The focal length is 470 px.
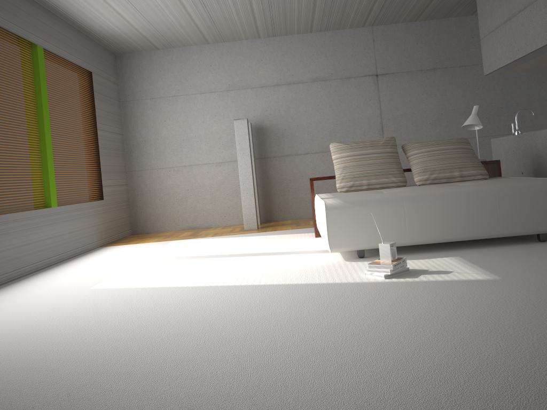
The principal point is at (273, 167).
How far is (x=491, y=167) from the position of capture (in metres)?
5.72

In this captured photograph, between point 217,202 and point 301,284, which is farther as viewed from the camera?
point 217,202

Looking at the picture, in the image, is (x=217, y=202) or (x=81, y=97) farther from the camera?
(x=217, y=202)

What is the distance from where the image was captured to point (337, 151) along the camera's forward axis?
5.58 metres

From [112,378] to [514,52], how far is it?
604 cm

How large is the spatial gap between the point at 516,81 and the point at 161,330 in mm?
7456

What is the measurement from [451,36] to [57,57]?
6.20 meters

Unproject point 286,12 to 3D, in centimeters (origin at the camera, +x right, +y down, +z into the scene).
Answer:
(19, -227, 689)

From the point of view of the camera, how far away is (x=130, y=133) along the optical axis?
26.8 feet

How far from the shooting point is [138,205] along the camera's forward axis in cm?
816

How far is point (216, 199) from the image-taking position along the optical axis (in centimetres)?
810

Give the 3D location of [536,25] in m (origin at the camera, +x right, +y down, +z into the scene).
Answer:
(3.06, -1.65, 5.50)

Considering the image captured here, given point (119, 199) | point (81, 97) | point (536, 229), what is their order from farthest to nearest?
point (119, 199)
point (81, 97)
point (536, 229)

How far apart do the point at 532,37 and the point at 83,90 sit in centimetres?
624

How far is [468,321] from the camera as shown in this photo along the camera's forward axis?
7.52 feet

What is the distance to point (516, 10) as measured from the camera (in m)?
5.91

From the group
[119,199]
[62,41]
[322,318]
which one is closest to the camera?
[322,318]

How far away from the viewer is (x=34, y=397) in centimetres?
190

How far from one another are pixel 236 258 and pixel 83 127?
136 inches

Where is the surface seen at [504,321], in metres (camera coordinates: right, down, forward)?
(1.10, 0.73, 2.25)

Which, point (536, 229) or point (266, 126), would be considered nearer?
point (536, 229)

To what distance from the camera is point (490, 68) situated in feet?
22.4

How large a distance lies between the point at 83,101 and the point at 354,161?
4.09 meters
